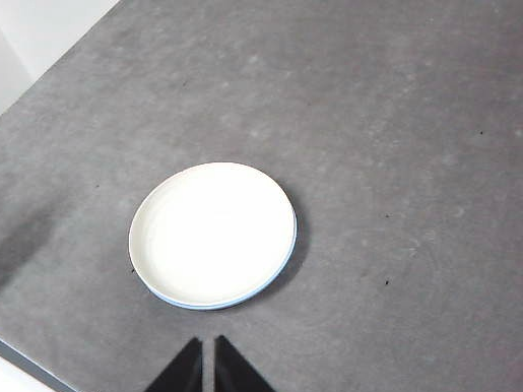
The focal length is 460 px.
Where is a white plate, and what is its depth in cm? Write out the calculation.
Position in the image: (214, 231)
Edges: (140, 276), (285, 195)
Apparent span = √((285 − 140)² + (276 − 195)²) = 166 px
Actual span ≈ 19.6 cm
Depth = focal length × actual span ÷ apparent span = 460 × 19.6 ÷ 166 = 54.3 cm
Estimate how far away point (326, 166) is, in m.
0.583
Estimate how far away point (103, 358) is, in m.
0.519
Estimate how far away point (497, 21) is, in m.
0.641
